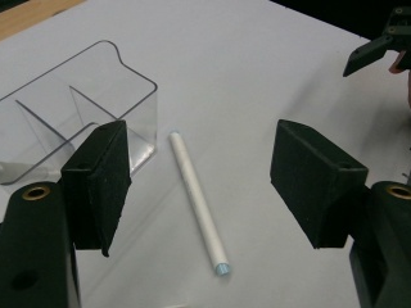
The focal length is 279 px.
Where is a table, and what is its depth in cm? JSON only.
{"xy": [270, 71], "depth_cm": 37.6}
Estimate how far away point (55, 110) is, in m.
0.221
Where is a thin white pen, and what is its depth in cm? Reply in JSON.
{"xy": [198, 203], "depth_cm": 24.7}
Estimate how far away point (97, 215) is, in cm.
7.6
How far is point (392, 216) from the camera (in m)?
0.062
